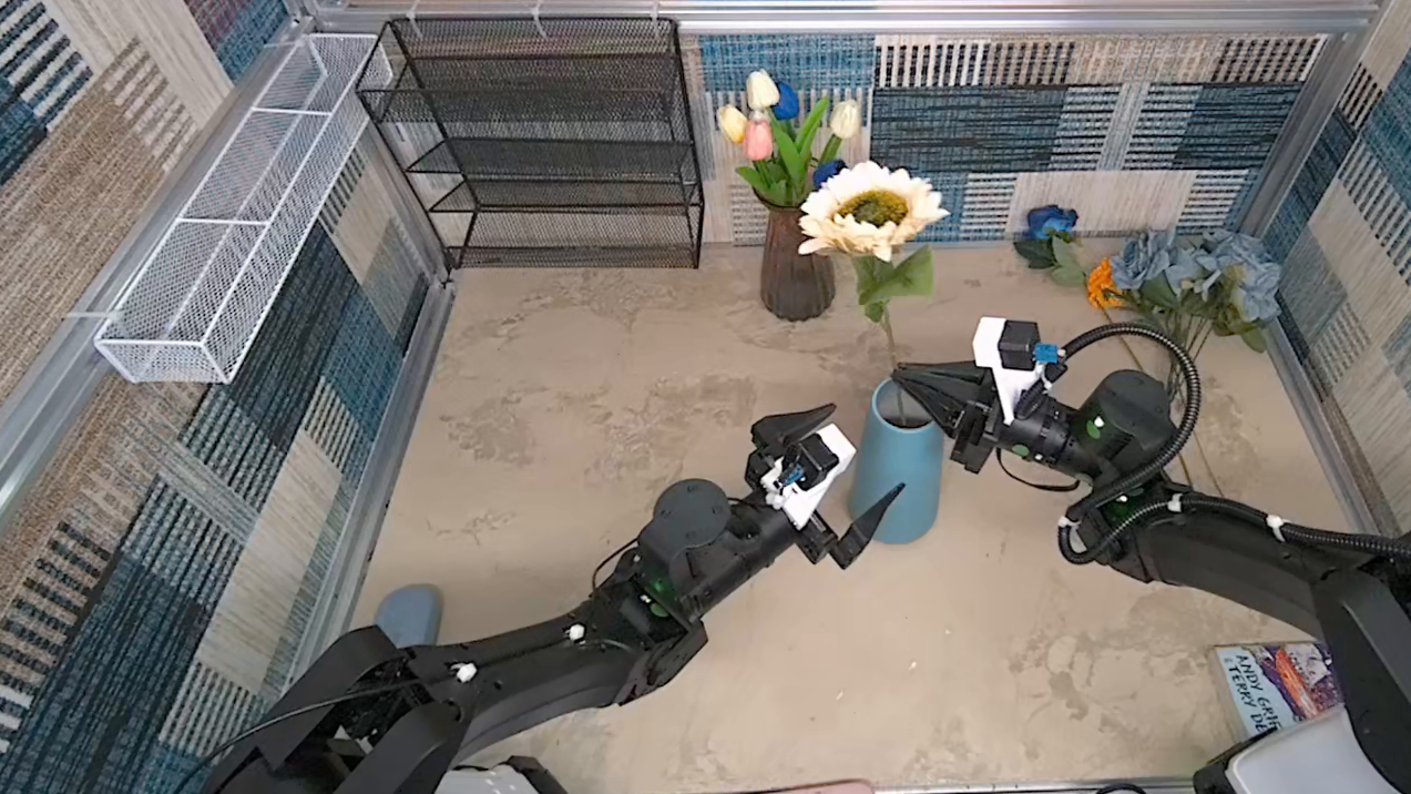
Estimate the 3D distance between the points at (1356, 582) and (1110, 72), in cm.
77.6
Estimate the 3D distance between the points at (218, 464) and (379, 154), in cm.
44.7
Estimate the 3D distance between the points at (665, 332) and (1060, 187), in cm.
60.4
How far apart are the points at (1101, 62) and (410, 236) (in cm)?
97.2
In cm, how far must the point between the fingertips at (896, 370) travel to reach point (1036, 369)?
13.7
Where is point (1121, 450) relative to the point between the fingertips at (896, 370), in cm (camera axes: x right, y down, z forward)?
16.7, 5.8, -10.2
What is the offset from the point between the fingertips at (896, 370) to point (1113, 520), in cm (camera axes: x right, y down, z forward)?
16.6, 11.6, -8.6
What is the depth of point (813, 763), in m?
0.799
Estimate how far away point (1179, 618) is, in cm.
89.4
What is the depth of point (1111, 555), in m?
0.676
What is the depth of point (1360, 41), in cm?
100.3
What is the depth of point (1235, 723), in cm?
81.0
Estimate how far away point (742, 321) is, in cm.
115.6
